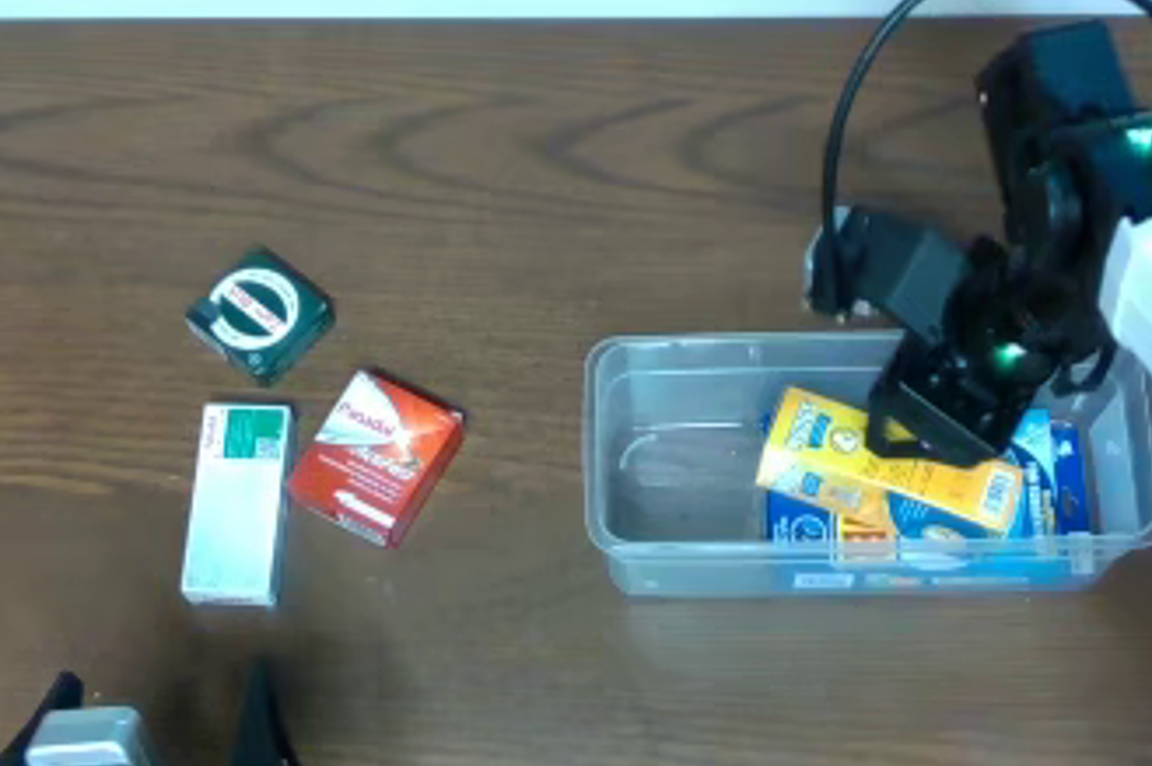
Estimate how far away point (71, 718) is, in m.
0.762
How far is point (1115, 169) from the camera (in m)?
0.600
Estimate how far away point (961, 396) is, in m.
0.763
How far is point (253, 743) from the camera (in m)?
0.710
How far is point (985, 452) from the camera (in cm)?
76.4
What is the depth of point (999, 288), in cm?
72.2
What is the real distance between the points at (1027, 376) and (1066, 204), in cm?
14.3
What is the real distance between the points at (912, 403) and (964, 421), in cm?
2.6
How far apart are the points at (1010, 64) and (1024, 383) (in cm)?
14.4
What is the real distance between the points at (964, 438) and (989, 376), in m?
0.032
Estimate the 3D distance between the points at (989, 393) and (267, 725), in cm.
37.3
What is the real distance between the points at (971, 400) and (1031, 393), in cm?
3.5
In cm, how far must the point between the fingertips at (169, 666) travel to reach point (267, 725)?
7.7
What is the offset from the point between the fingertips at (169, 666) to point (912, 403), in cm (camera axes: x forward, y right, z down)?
0.0, 35.4, -12.5
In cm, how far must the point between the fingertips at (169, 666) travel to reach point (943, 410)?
38.7
